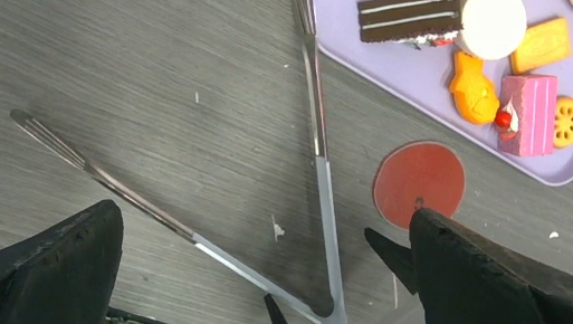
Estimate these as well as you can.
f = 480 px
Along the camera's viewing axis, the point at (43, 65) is 306 mm out.
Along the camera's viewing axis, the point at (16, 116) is 307 mm out.
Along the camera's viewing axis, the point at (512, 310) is 87 mm out.
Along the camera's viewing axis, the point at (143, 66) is 326 mm out.
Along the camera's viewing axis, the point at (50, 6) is 301 mm out.
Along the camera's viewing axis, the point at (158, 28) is 323 mm out.
